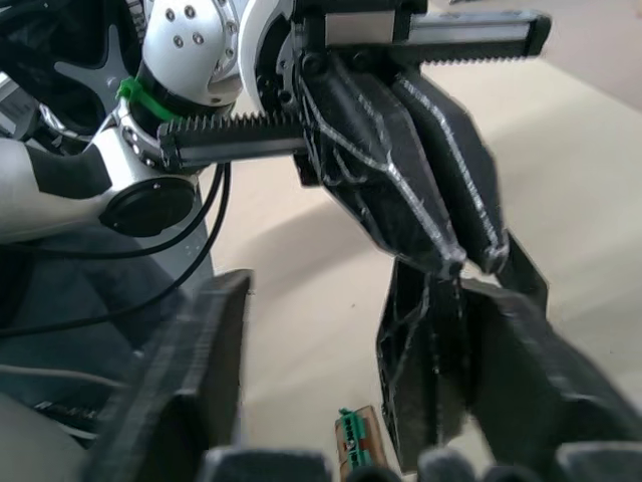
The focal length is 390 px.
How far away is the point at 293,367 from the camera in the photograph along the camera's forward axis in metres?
0.302

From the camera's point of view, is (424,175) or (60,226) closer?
(424,175)

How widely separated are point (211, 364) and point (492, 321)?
0.049 m

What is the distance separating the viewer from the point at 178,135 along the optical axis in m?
0.121

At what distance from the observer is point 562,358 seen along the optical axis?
62 mm

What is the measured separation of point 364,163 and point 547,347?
0.046m

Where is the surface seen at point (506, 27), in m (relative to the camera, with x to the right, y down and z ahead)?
(0.051, -0.061, 0.110)

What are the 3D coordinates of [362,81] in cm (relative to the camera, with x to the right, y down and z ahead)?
(0.8, -3.7, 9.0)

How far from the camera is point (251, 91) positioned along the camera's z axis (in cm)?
13.8

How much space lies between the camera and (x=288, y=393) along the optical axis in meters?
0.291

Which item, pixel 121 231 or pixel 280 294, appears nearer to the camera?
pixel 121 231

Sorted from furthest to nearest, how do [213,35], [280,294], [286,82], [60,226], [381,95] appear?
[280,294] > [60,226] > [213,35] > [286,82] > [381,95]

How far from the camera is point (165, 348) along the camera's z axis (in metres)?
0.063

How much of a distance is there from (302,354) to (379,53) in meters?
0.249

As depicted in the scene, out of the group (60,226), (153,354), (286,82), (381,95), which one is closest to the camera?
(153,354)

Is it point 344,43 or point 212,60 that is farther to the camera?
point 212,60

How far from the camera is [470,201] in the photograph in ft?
0.232

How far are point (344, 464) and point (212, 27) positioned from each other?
0.815 ft

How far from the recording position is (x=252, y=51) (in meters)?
0.123

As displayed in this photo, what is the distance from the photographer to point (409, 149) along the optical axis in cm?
7.5

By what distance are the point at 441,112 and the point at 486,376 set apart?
0.174ft

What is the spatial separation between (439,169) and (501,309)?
0.029 m

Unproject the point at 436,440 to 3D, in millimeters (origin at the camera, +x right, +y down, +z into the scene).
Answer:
(24, 43, 86)
